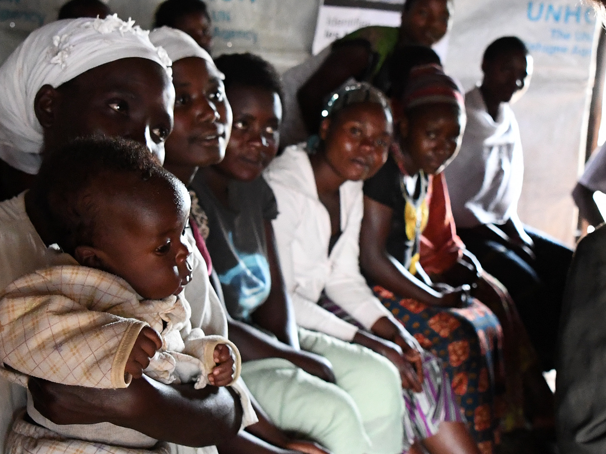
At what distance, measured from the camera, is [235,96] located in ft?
8.96

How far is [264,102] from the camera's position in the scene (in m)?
2.74

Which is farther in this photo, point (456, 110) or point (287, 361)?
point (456, 110)

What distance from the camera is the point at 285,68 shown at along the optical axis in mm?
4326

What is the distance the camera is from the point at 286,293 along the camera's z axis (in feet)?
9.03

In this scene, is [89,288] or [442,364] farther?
[442,364]

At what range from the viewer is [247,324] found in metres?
2.57

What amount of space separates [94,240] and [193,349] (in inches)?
11.8

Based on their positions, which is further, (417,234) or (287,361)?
(417,234)

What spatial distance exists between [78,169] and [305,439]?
3.49ft

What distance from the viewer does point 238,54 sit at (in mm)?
2952

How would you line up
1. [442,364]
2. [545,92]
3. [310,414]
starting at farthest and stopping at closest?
[545,92]
[442,364]
[310,414]

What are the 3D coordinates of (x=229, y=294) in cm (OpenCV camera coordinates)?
(-21, 19, 258)

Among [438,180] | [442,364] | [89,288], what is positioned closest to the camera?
[89,288]

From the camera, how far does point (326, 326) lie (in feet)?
9.63

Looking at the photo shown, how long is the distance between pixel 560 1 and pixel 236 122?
3.17 m

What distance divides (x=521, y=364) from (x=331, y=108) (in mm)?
1245

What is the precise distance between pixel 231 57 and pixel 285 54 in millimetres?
1434

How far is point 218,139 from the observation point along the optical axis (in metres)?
2.33

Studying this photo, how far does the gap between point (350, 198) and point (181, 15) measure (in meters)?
1.06

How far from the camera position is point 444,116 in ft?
11.0

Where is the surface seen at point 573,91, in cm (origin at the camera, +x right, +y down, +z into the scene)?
(168, -84, 535)

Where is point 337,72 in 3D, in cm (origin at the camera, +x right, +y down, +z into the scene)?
(15, -66, 380)
